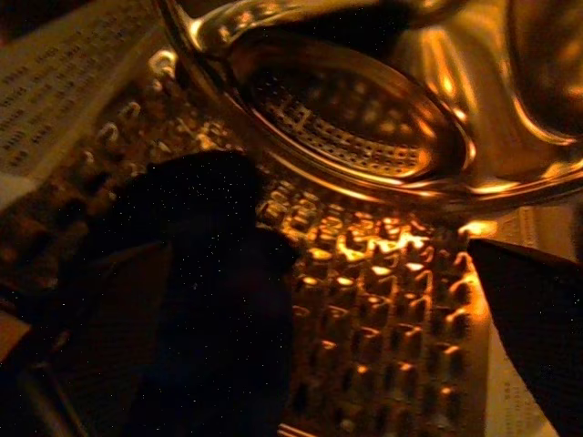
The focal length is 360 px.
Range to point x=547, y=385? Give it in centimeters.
8 cm

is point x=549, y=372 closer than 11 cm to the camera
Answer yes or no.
yes

